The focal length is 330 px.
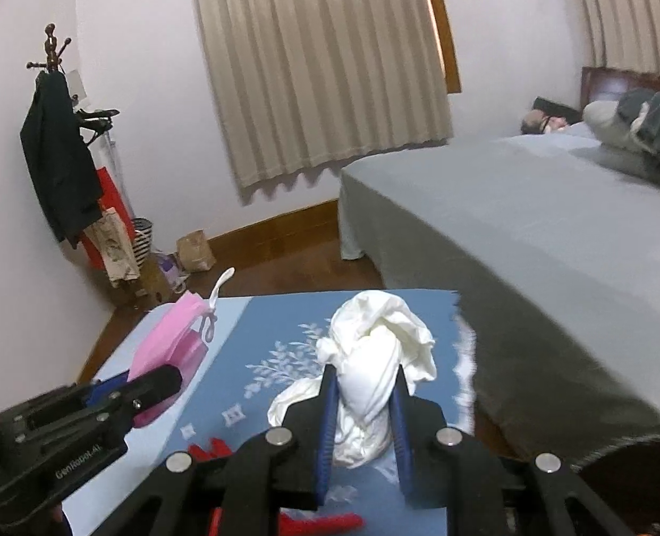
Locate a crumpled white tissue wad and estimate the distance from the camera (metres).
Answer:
[375, 368], 0.110 metres

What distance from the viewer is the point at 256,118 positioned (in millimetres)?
1856

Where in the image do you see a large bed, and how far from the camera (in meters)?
[574,224], 0.605 meters

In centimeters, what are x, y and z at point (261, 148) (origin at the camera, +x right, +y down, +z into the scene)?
(-44.1, -75.8, 194.0)

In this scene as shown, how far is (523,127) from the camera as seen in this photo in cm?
224.8

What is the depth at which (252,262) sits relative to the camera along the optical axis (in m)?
2.09

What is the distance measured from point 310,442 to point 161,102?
89.06 inches

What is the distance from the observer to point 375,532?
187mm

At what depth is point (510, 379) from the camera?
1.866ft

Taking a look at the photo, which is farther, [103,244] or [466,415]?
[103,244]

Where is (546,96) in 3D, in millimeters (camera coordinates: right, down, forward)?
(1861, -1608, 2151)

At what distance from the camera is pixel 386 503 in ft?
0.68

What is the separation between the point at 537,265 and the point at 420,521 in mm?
507

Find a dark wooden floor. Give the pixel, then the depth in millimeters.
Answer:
(297, 272), 1816 millimeters

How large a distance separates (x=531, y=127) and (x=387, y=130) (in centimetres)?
128.4

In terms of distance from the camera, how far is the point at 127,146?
175.0 cm

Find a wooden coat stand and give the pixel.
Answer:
[50,54]

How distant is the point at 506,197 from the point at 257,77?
1.65 meters

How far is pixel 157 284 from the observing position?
1.76 metres

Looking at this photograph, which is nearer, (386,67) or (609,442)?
(609,442)

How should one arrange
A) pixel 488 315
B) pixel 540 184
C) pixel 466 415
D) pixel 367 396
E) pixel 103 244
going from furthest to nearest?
1. pixel 103 244
2. pixel 540 184
3. pixel 488 315
4. pixel 466 415
5. pixel 367 396
